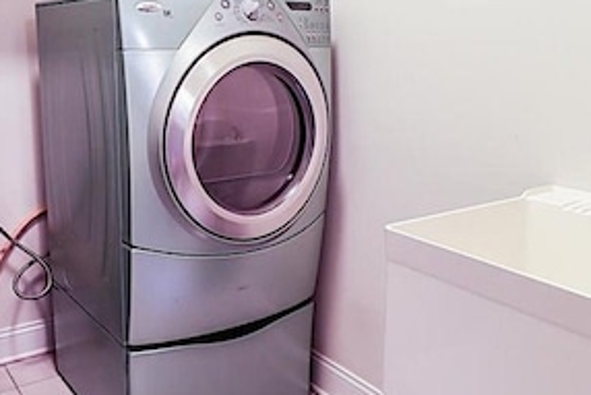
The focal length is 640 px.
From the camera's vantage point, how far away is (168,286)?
163 centimetres

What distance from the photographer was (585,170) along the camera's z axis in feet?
4.86

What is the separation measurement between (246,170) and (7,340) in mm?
1163

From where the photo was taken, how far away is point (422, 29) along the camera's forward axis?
5.69 feet

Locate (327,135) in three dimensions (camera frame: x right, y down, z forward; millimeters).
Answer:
(77, -172, 1845)

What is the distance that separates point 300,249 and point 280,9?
0.67 metres

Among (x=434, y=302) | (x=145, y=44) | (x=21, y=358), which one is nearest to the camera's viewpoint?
(x=434, y=302)

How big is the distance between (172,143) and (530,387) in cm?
90

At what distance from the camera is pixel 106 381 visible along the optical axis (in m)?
1.78

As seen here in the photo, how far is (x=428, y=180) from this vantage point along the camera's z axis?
178cm

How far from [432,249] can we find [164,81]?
0.76m

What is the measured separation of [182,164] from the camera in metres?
1.53

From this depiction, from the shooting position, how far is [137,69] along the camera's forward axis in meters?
1.46

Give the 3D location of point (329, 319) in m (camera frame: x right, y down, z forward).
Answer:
(0.10, 0.40, 2.14)

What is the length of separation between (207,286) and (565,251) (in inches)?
32.7

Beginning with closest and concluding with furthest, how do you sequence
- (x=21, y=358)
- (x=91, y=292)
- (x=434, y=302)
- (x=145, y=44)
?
(x=434, y=302), (x=145, y=44), (x=91, y=292), (x=21, y=358)

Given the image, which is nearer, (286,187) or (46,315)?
(286,187)

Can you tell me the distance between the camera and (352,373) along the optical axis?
208 cm

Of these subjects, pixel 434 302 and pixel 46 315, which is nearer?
pixel 434 302

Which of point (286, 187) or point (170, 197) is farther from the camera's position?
point (286, 187)

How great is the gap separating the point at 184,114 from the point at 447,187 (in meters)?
0.70

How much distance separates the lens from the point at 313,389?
2.20m

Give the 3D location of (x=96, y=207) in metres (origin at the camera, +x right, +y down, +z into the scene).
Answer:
(-0.55, 0.03, 1.68)
